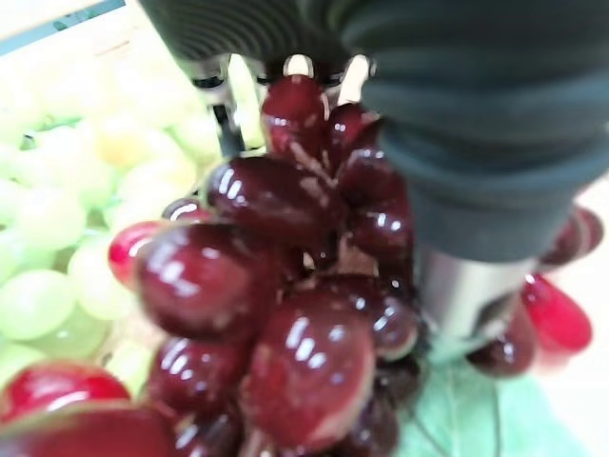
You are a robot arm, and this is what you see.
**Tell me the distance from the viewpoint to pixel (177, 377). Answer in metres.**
0.075 metres

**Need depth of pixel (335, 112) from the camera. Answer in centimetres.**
11.2 centimetres

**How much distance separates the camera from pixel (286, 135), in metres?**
0.112 metres

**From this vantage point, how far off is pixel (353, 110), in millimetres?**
109 millimetres

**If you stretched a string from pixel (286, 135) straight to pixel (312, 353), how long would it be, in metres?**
0.080 metres

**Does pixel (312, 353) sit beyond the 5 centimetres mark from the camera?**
yes

